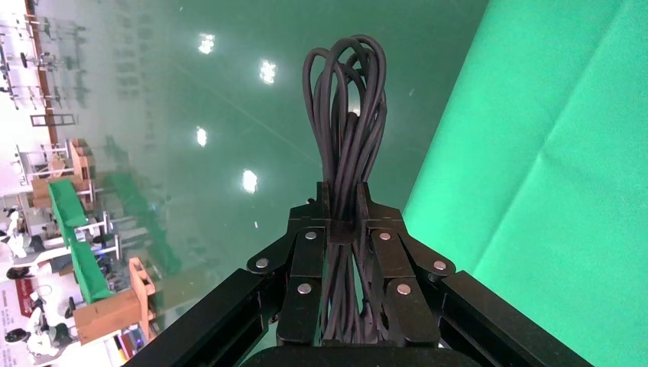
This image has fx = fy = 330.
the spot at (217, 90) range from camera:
770 mm
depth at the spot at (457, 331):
97 mm
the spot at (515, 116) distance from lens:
353 mm
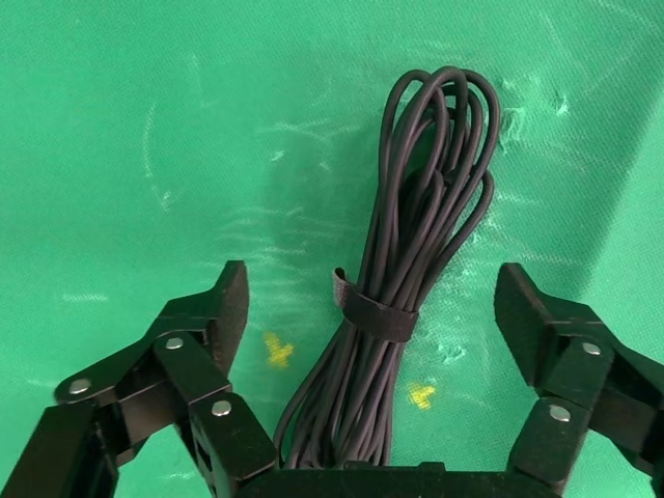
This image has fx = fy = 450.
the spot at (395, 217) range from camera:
154 mm
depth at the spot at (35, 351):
198 mm
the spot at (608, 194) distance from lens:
170 mm
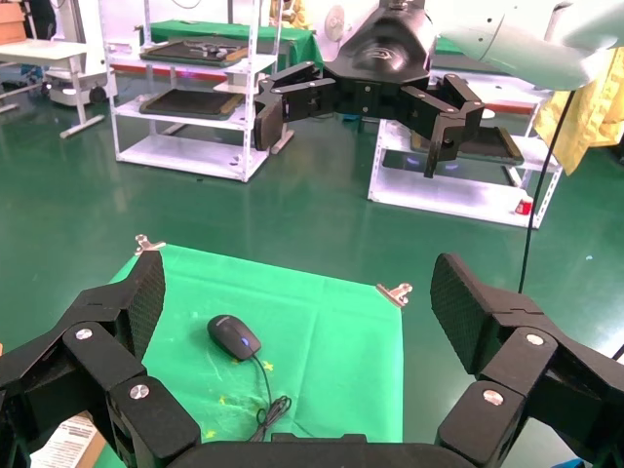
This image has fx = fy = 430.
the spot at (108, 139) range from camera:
3023 mm
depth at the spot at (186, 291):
786 mm
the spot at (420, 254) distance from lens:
2201 mm
